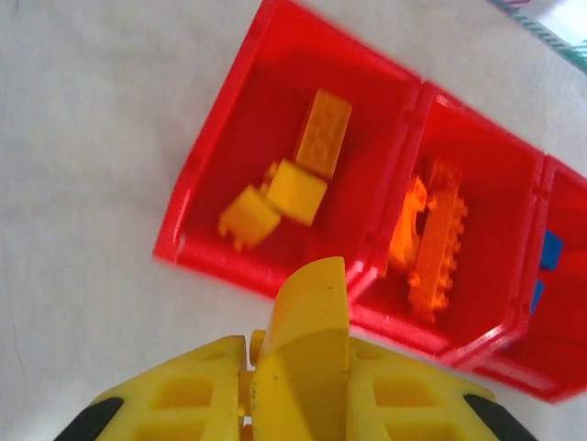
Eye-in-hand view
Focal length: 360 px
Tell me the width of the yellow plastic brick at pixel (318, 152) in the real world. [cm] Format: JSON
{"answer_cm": 3}
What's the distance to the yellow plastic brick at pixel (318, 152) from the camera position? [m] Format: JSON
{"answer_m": 0.28}
